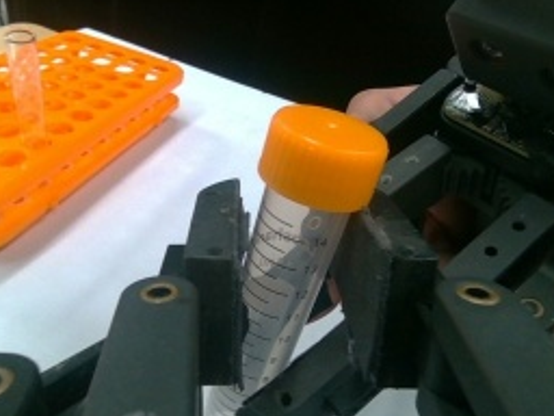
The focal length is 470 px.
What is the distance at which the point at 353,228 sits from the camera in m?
0.090

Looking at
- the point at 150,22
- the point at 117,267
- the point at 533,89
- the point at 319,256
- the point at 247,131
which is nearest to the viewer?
the point at 319,256

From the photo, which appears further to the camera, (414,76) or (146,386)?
(414,76)

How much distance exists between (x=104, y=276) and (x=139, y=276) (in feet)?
0.065

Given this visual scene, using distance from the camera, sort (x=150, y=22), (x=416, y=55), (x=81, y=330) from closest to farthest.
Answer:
(x=81, y=330) → (x=416, y=55) → (x=150, y=22)

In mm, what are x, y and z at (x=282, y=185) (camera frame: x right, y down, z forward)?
(1, -4, 80)

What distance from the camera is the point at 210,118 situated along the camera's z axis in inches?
17.62

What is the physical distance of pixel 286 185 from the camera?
0.080 metres

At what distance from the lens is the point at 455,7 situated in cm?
11.0

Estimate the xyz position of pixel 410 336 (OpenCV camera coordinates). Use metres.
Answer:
(0.022, 0.021, 0.079)

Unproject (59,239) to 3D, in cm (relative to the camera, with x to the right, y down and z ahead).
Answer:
(-13.5, 1.9, 28.2)

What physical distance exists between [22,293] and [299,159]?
0.743 ft

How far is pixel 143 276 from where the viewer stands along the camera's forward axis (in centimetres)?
27.5

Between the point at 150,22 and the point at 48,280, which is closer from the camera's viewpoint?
the point at 48,280

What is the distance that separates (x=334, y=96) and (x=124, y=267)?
89.8cm

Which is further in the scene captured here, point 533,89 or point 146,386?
point 533,89

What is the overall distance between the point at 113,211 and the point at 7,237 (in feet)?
0.242

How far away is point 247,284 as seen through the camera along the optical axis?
0.092m

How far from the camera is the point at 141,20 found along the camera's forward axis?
1249mm

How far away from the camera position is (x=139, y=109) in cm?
35.3

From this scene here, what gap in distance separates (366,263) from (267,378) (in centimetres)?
3.7

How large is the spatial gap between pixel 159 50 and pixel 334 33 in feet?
1.669

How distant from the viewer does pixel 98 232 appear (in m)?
0.294
